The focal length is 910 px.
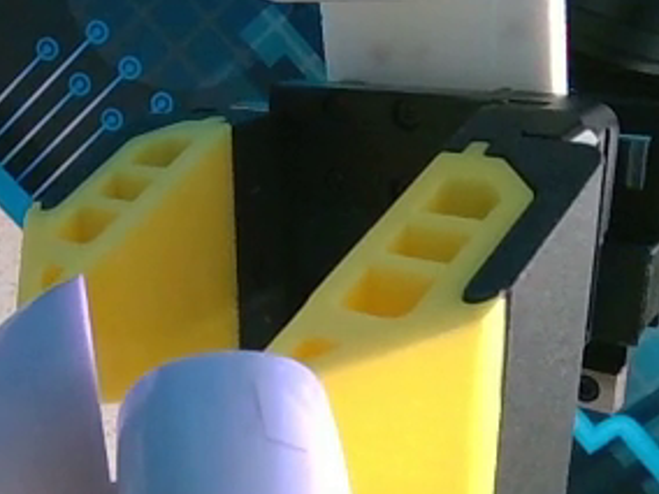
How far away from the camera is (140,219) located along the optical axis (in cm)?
15.5

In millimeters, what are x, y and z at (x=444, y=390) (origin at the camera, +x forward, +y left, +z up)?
(118, -15, -19)

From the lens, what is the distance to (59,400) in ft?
0.31

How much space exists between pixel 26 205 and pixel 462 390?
2.136 ft

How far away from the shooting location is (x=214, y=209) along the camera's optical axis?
0.566 feet

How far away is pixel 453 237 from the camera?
0.436ft

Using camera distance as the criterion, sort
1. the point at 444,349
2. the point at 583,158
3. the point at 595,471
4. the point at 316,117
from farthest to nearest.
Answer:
1. the point at 595,471
2. the point at 316,117
3. the point at 583,158
4. the point at 444,349

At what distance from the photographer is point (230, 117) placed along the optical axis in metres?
0.18

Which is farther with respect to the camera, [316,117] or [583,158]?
[316,117]

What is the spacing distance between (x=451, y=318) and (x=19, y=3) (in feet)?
2.14

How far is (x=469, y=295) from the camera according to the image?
0.12 m

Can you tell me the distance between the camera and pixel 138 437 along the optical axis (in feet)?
0.24

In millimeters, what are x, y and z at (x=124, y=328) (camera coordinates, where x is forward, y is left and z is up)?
(154, 36, -14)

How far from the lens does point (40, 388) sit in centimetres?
9.4

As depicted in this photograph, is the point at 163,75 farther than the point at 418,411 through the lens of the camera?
Yes

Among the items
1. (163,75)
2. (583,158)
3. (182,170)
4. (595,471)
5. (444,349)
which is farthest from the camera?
(595,471)

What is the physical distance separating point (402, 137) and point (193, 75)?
539 millimetres

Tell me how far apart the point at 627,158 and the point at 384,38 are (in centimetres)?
5.3

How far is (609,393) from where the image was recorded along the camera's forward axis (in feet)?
0.60

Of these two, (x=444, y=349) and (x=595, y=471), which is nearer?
(x=444, y=349)

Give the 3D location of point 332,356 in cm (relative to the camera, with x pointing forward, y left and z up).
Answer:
(11.7, 0.0, -1.4)

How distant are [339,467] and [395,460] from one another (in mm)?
45
